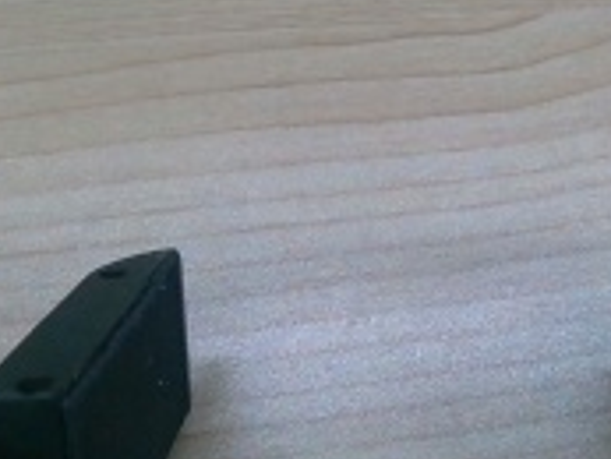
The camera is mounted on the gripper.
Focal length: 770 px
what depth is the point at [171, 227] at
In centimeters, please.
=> Maybe 12.4 centimeters.
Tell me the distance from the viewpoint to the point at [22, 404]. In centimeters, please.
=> It's 6.4 centimeters away.
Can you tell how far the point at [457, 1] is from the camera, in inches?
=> Approximately 5.8 inches.
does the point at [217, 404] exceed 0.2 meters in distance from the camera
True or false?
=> False
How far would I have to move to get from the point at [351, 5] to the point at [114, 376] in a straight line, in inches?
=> ~3.8 inches
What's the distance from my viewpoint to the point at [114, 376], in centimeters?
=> Depth: 7.3 centimeters.
